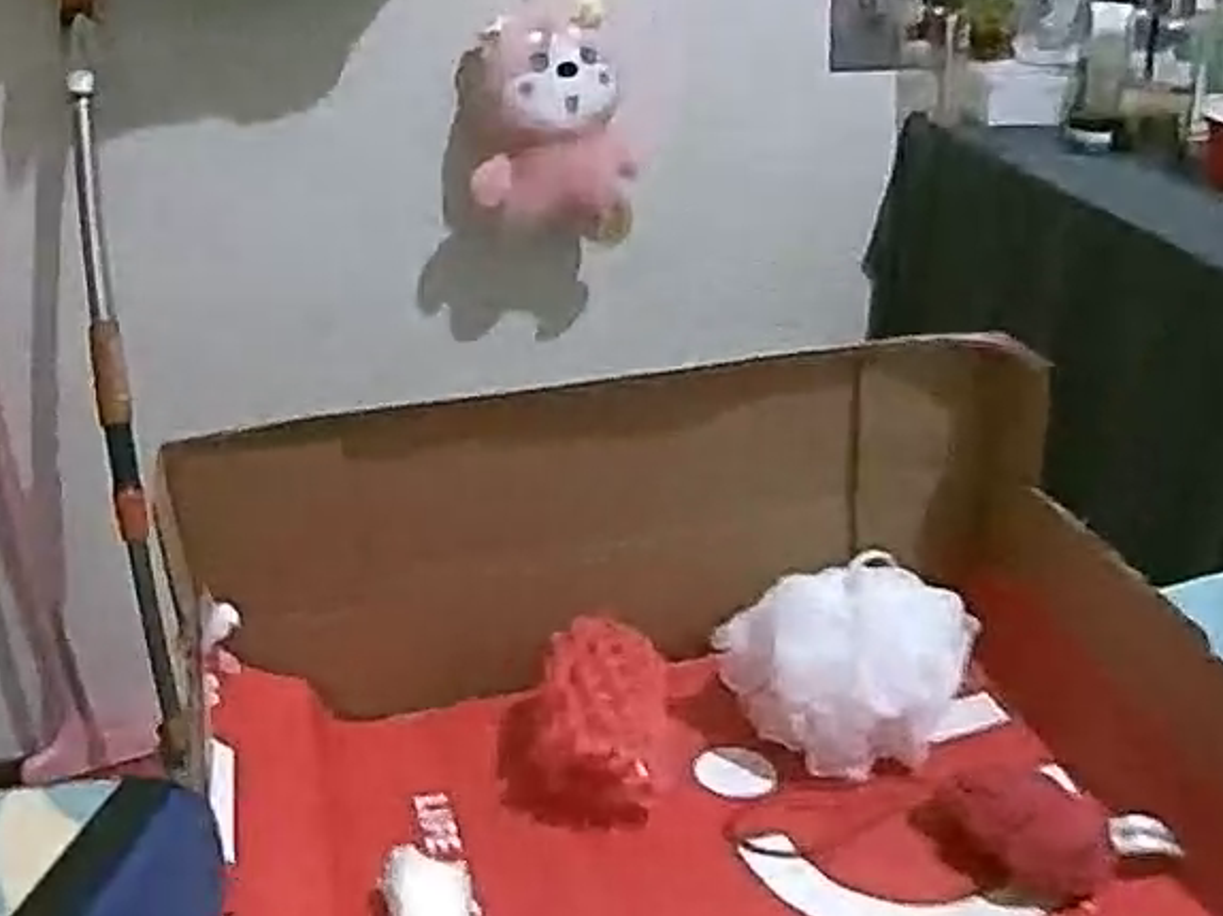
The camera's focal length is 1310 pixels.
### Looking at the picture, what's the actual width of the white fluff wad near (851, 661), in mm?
84 millimeters.

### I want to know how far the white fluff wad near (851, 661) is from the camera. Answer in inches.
18.8 inches.

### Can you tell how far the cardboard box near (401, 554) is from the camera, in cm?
49.0 centimeters.

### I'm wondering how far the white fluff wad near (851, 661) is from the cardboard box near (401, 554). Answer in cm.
17.6 centimeters.

